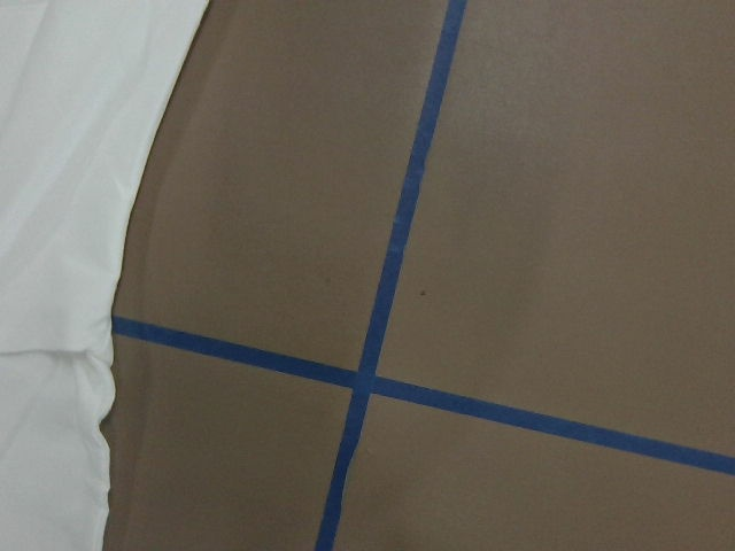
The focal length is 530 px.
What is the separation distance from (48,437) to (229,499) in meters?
0.10

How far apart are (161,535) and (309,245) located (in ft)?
0.60

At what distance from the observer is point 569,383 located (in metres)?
0.30

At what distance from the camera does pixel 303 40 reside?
0.994 ft

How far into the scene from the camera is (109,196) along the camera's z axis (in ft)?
0.97

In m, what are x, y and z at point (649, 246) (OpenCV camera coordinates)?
(0.159, -0.016, 0.301)

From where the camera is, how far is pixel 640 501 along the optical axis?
0.30 metres

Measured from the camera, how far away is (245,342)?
11.82 inches

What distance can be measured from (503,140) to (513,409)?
0.15 meters

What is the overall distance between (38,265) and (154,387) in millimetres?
92

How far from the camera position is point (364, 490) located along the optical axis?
29.9 cm

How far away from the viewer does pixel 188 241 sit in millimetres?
301

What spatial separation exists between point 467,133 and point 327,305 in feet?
0.41

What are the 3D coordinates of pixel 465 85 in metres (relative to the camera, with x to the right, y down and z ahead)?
(0.055, -0.107, 0.302)

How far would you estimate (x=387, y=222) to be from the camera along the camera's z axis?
0.988 ft

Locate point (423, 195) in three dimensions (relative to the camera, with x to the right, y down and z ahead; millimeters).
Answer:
(31, -44, 301)

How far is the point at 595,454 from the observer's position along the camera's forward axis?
30.0 centimetres

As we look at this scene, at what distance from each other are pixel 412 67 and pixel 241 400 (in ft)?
0.70
